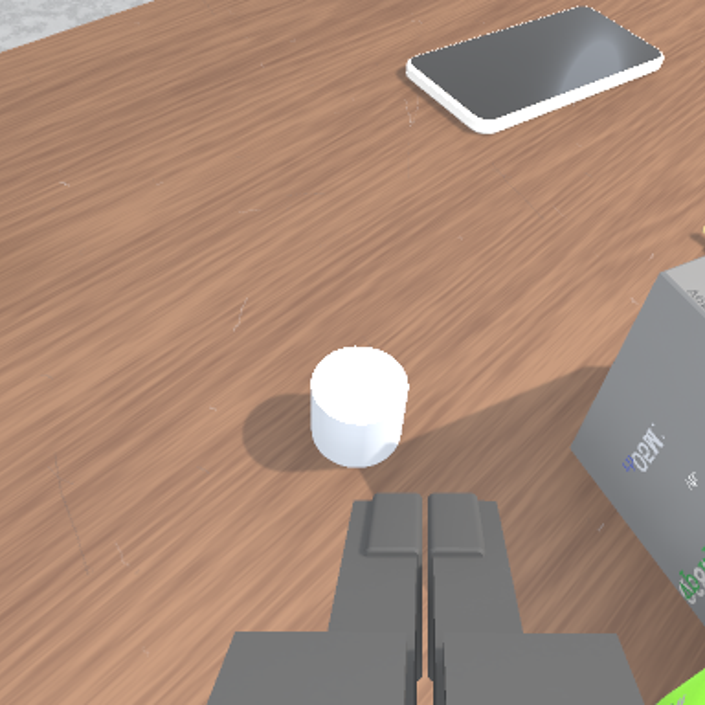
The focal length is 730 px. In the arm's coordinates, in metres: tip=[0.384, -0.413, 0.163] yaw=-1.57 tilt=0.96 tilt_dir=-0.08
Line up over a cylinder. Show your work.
Cylinder: pixel (358, 406)
Spot straight below the gripper: (390, 677)
Error right in the image ≈ -0.014 m
Error up in the image ≈ 0.073 m
Image right, in the arm's axes = (cos(yaw), sin(yaw)) = (cos(-1.57), sin(-1.57)) = (0.001, -1.000)
Image up, in the arm's axes = (-sin(yaw), cos(yaw)) = (1.000, 0.001)
Move = error right × image right + error up × image up = -0.014 × (0.001, -1.000) + 0.073 × (1.000, 0.001) = (0.073, 0.014) m
Goal = tip + move = (0.384, -0.413) + (0.073, 0.014) = (0.457, -0.399) m
Length of the move = √(0.073² + 0.014²) = 0.074 m
Lined up before moving (within 0.02 m)? 0.074 ≥ 0.02, so no
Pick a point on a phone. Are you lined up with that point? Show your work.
Phone: pixel (531, 68)
Spot straight below the gripper: (390, 677)
Error right in the image ≈ 0.068 m
Error up in the image ≈ 0.320 m
Image right, in the arm's axes = (cos(yaw), sin(yaw)) = (cos(-1.57), sin(-1.57)) = (0.001, -1.000)
Image up, in the arm's axes = (-sin(yaw), cos(yaw)) = (1.000, 0.001)
Move = error right × image right + error up × image up = 0.068 × (0.001, -1.000) + 0.320 × (1.000, 0.001) = (0.320, -0.068) m
Goal = tip + move = (0.384, -0.413) + (0.320, -0.068) = (0.704, -0.481) m
Length of the move = √(0.320² + (-0.068)²) = 0.327 m
Lined up (within 0.02 m)? 0.327 ≥ 0.02, so no
